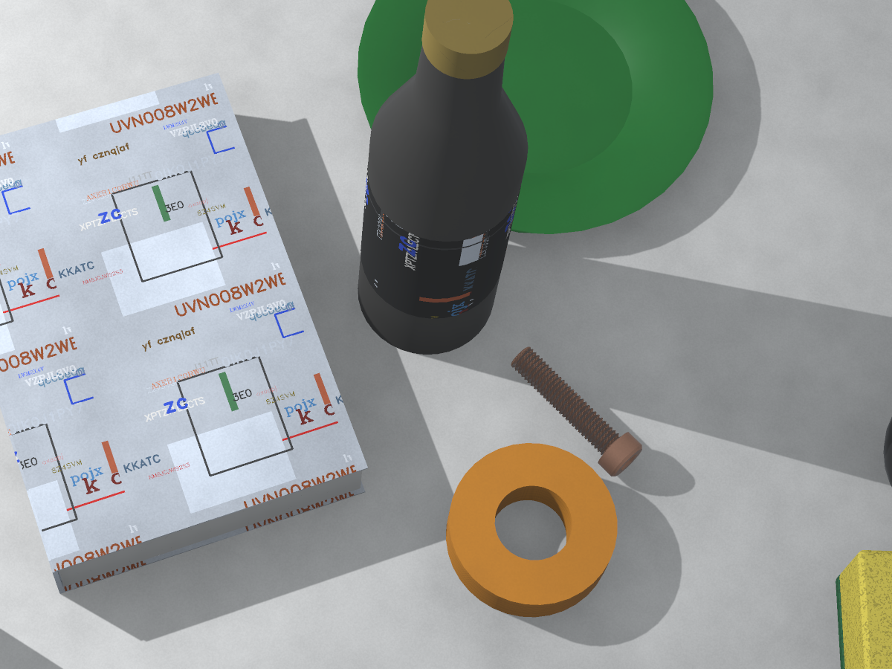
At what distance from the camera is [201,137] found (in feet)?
3.009

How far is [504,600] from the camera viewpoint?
2.830 ft

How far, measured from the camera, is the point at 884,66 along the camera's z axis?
0.992m

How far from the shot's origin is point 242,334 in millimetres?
883

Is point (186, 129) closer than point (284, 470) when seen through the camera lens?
No

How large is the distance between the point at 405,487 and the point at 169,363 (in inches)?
4.41

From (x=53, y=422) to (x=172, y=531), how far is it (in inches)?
2.65

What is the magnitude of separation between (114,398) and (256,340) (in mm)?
63

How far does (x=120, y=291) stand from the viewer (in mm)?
887

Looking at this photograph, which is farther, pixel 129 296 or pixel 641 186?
pixel 641 186

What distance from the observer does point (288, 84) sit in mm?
966

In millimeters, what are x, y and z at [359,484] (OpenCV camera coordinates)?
(-36, 62, 888)

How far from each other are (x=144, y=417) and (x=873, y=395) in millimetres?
315

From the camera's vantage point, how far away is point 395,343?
3.007 ft

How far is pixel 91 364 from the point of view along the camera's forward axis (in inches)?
34.38

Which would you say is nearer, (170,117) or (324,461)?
(324,461)

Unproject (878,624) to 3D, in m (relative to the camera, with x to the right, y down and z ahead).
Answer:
(0.172, 0.115, 0.846)
